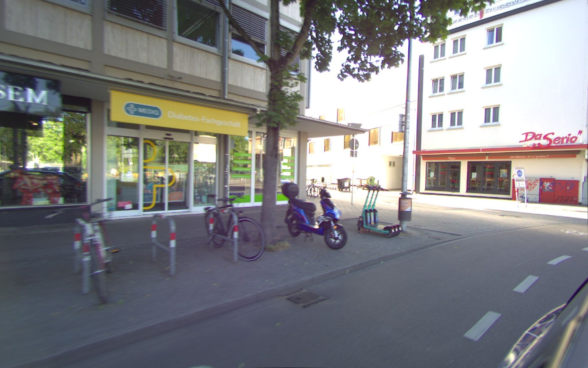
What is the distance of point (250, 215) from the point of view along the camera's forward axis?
5.10m

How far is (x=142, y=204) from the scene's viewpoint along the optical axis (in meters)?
8.60

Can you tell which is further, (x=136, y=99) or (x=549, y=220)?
(x=549, y=220)

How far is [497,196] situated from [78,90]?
25.3m

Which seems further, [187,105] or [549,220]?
[549,220]

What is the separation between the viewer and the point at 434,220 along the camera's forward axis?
9773 mm

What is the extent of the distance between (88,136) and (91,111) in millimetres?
629

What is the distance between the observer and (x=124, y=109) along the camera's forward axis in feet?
22.0

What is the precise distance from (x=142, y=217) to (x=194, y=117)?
2.97 m

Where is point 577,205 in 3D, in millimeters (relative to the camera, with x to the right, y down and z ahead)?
(15606, 1324, 16516)

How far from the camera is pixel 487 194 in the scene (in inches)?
894

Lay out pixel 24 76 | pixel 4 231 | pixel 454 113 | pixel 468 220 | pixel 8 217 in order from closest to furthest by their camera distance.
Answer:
pixel 24 76 → pixel 4 231 → pixel 8 217 → pixel 468 220 → pixel 454 113

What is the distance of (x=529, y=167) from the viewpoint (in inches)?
821

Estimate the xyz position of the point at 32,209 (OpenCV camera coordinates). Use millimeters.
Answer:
(-5929, 641, 6980)

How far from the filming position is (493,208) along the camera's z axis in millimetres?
14469

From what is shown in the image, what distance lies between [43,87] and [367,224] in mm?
7568

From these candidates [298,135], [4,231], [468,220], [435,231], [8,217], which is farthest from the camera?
[298,135]

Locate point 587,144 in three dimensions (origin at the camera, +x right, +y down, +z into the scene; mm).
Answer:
(18231, -2087, 18624)

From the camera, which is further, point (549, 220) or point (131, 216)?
point (549, 220)

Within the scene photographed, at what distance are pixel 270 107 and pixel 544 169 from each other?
74.5ft

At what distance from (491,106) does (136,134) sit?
80.5 feet

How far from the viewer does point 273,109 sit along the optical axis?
5479 millimetres

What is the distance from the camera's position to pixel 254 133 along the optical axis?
46.2 feet
